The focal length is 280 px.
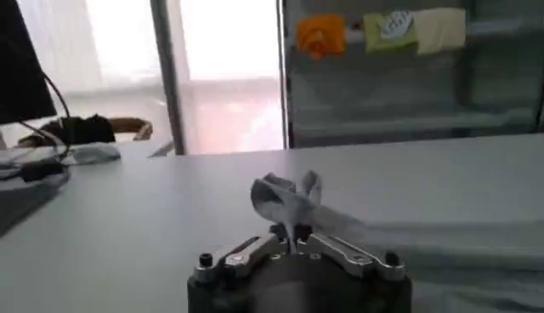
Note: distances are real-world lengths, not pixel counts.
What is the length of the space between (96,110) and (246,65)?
102.6cm

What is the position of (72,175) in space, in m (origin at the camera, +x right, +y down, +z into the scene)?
(-0.397, 0.037, 0.559)

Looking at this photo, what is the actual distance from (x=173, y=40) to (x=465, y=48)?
1.586 m

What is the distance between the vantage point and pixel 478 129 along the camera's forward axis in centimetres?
131.4

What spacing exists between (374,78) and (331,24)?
1.751 feet

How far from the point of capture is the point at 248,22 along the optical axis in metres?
1.596

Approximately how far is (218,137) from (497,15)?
153.2 cm

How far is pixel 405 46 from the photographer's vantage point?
1.049m

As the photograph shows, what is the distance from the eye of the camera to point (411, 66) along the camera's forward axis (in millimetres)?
1443

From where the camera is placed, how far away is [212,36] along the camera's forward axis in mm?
1642

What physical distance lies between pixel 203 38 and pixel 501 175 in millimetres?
1608

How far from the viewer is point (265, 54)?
5.362 ft

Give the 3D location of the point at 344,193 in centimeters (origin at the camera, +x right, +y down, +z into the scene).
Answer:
(10.7, 5.2, 40.3)

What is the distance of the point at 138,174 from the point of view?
0.540m

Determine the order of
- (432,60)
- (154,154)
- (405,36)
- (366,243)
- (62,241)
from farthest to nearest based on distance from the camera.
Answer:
1. (432,60)
2. (405,36)
3. (154,154)
4. (62,241)
5. (366,243)

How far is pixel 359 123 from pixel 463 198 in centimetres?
81.6

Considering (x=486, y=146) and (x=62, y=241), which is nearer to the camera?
(x=62, y=241)

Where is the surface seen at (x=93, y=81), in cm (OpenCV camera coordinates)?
(-111.8, -47.7, 175.3)

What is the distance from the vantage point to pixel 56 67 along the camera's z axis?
5.679 feet

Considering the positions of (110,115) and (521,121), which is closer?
(521,121)

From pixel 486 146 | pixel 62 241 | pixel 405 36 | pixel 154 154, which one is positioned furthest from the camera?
pixel 405 36

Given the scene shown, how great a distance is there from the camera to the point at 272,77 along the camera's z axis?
167.9cm

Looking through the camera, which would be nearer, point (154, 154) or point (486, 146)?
point (486, 146)
